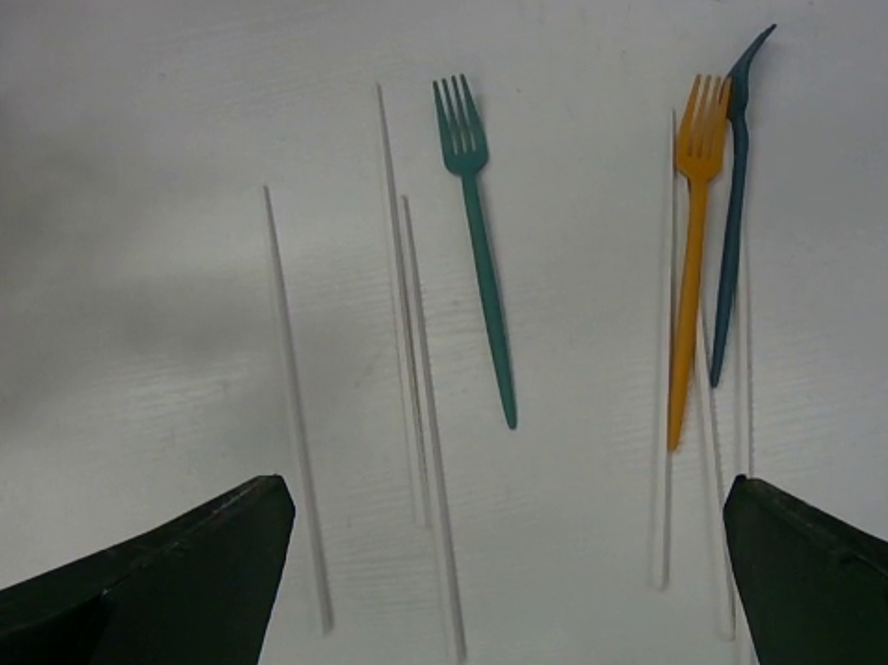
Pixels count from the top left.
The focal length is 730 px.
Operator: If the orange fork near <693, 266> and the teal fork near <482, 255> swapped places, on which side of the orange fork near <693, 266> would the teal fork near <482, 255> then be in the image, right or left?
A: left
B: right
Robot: B
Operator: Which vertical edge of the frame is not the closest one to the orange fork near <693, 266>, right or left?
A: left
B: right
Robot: A
